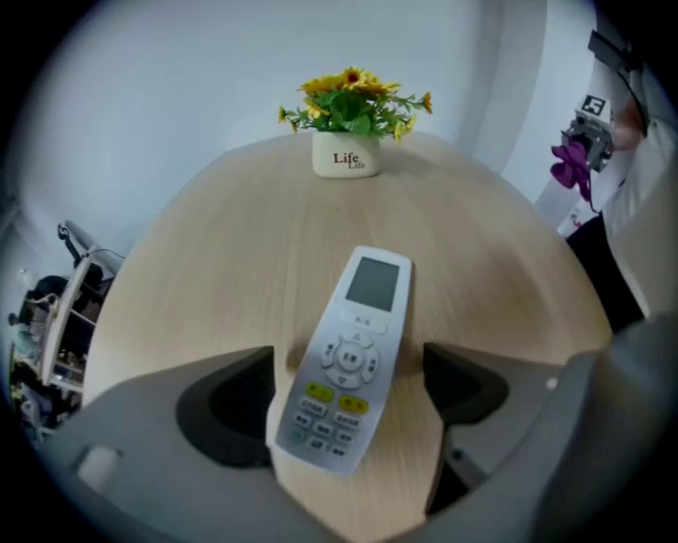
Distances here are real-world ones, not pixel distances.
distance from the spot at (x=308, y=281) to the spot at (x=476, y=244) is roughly 20.4 centimeters
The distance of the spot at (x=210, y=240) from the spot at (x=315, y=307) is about 18.0 centimeters.
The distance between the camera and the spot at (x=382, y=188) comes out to 23.4 centimeters.
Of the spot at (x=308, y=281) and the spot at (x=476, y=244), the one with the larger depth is the spot at (x=476, y=244).
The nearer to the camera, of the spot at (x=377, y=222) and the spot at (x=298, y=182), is the spot at (x=377, y=222).
